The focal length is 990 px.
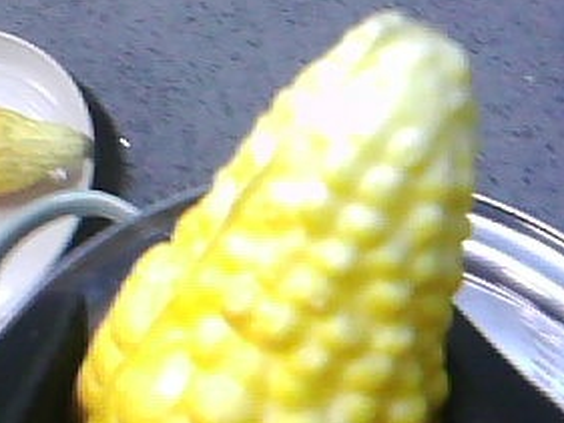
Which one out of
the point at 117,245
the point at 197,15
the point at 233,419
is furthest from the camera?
the point at 197,15

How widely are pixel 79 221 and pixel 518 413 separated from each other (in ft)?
1.252

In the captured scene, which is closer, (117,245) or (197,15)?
(117,245)

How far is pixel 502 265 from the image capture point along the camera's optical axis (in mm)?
321

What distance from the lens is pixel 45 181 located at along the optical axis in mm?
470

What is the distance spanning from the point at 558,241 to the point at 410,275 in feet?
0.794

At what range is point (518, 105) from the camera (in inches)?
18.47

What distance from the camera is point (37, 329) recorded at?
0.104 metres

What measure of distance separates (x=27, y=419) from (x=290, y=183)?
31 millimetres

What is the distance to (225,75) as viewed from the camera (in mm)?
505

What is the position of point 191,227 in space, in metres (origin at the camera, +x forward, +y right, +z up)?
(0.099, -0.009, -0.002)

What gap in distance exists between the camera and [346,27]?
51.1cm

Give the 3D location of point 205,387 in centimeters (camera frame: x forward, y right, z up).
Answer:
(8.7, -0.7, -1.5)

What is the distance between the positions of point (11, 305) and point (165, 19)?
0.603 ft

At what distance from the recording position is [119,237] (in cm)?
40.6

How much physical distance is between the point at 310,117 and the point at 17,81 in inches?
17.32

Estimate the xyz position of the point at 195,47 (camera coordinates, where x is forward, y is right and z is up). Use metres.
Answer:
(0.518, -0.045, 0.087)

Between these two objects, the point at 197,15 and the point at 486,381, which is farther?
the point at 197,15

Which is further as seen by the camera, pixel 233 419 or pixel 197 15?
pixel 197 15

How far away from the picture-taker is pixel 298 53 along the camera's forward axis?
506 millimetres

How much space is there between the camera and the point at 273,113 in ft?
0.317

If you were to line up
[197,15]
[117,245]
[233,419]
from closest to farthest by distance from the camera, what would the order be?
[233,419]
[117,245]
[197,15]

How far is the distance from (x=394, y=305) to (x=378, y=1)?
0.447 meters
